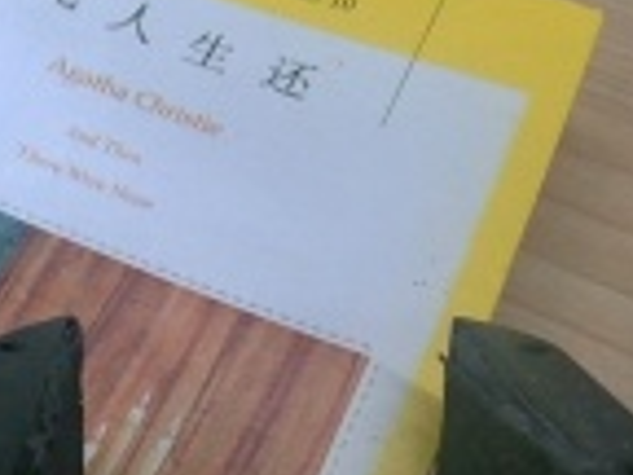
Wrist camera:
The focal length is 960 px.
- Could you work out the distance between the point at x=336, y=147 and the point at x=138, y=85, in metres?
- 0.031 metres
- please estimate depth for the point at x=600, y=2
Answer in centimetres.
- 18.2 centimetres
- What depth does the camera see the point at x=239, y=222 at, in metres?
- 0.126 metres
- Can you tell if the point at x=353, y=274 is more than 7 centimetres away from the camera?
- Yes
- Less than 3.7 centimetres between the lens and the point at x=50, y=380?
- No
